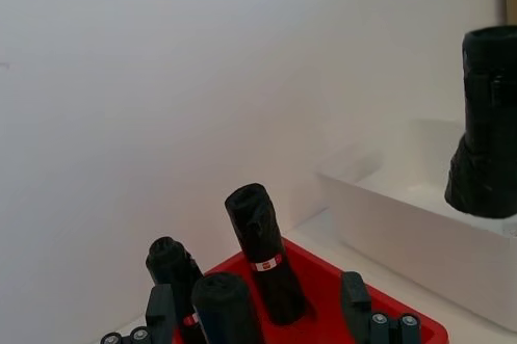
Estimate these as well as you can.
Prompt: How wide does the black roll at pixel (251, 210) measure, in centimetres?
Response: 3.9 centimetres

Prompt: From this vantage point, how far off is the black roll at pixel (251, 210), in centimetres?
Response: 39.2 centimetres

